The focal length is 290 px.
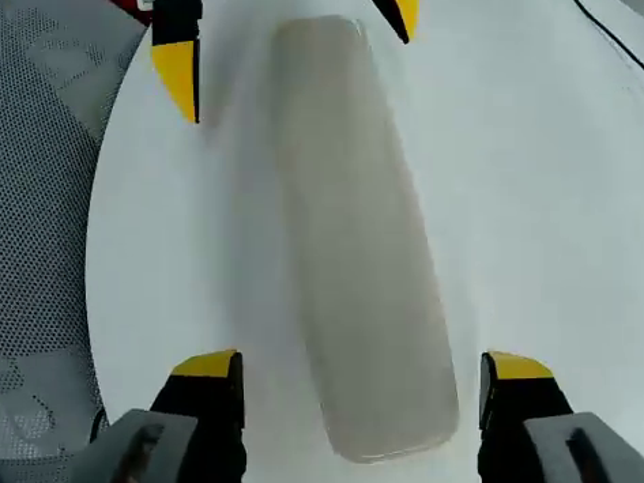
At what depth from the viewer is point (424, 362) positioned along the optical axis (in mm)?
126

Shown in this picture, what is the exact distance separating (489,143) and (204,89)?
0.630 feet

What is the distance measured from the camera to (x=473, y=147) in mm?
145

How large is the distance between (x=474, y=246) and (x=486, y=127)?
7.8cm

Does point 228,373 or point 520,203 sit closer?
point 228,373

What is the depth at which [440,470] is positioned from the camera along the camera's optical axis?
0.11m

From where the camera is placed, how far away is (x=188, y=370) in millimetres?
87

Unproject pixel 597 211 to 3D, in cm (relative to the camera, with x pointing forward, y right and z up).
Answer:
(12.8, 18.5, 1.8)

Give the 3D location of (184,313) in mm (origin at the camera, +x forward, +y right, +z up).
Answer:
(143, -76, -40)

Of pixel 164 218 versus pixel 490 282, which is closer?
pixel 490 282

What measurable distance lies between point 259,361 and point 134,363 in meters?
0.09

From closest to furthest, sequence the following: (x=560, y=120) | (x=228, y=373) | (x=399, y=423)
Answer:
(x=228, y=373) < (x=399, y=423) < (x=560, y=120)

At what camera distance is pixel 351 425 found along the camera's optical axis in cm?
12.3

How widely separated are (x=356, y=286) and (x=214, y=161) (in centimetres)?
10.7

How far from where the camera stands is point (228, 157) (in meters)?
0.16

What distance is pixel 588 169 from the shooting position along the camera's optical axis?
0.13 m

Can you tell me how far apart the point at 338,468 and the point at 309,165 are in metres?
0.17

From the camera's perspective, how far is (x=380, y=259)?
138 mm

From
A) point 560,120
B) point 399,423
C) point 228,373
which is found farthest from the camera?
point 560,120

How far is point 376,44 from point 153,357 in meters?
0.25

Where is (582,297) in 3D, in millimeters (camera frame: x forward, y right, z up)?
(120, 157, -37)

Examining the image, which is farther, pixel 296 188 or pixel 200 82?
pixel 200 82

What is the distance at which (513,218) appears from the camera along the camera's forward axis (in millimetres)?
135
